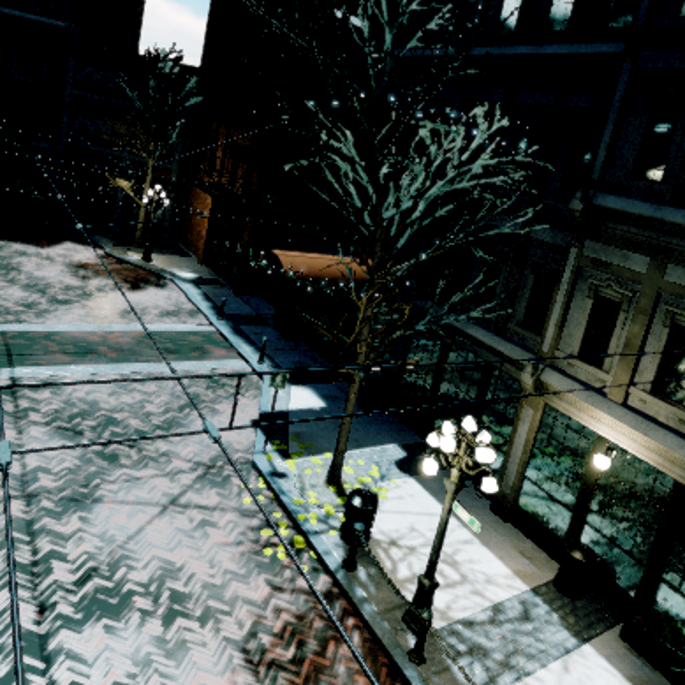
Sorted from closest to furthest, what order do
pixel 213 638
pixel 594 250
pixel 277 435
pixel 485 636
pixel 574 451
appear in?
pixel 213 638
pixel 485 636
pixel 594 250
pixel 574 451
pixel 277 435

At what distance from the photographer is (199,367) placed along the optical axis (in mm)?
17815

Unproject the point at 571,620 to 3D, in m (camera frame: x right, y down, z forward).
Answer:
(4.14, 4.88, 10.66)

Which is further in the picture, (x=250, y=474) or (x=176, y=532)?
(x=250, y=474)

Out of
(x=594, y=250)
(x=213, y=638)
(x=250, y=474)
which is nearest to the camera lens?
(x=213, y=638)

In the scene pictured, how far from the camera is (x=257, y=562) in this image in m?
10.8

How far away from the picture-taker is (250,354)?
19.2 metres

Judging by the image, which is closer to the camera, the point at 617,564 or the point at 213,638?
the point at 213,638

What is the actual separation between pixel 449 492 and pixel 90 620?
5526 millimetres

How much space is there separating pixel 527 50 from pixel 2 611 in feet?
46.6

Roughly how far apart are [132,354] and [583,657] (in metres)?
13.8

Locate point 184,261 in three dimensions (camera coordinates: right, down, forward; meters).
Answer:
(-7.89, -4.24, 28.73)

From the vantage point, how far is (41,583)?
9565mm

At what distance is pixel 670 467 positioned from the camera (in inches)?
385

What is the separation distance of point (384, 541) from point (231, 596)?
3135mm

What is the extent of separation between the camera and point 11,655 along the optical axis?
8445mm

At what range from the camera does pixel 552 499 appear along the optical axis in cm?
1218

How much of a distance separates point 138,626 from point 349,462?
19.5 feet

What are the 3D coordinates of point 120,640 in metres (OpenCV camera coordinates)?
(-3.07, 4.08, 8.93)

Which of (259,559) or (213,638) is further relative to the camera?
(259,559)

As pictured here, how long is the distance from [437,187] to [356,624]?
7.88 m

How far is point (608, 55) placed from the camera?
10.3 m

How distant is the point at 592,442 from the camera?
37.0 ft
